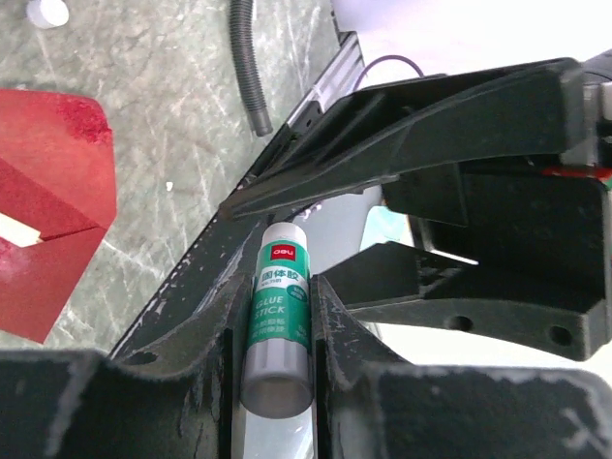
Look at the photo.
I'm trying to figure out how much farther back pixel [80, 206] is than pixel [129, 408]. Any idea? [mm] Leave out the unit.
327
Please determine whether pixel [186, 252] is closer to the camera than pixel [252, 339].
nope
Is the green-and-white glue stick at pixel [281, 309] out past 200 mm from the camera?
nope
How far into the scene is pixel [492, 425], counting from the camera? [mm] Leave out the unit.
31
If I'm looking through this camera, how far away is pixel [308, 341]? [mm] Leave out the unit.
87
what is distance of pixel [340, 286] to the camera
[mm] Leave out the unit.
181
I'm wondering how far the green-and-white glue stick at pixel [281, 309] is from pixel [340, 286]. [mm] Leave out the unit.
77
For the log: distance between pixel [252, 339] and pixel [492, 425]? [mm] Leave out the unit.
62
